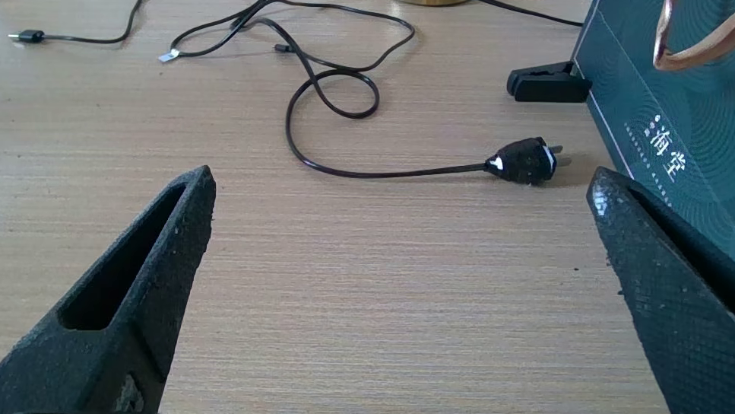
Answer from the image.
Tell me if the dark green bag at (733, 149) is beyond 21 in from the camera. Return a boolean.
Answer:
False
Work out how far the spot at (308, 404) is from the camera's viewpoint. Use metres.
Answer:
0.232
